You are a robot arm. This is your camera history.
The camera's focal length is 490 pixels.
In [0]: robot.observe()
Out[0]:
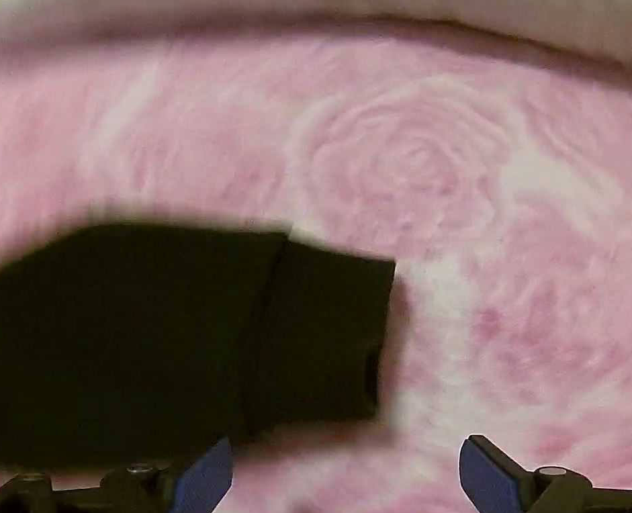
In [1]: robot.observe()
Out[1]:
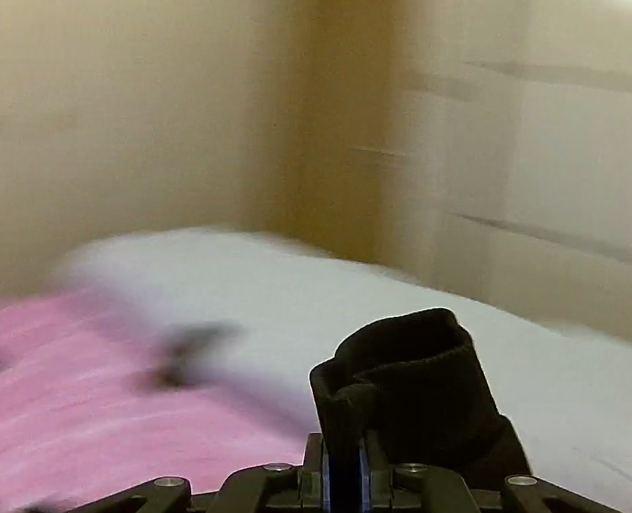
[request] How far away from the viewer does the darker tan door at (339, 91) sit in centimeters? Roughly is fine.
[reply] around 242 centimeters
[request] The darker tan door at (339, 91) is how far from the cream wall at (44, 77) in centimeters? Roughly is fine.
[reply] around 138 centimeters
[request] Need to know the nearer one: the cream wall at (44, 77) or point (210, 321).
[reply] point (210, 321)
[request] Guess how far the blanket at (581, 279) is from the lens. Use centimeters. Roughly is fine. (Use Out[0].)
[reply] around 21 centimeters
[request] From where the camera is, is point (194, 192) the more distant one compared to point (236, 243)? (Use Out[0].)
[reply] yep
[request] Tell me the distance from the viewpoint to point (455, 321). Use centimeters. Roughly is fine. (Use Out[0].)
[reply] around 21 centimeters
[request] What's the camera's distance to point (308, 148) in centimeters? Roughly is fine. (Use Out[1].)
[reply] around 258 centimeters
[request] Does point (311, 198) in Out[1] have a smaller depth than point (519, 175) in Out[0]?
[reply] nope
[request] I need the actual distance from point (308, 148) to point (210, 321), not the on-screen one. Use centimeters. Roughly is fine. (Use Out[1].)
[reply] around 179 centimeters
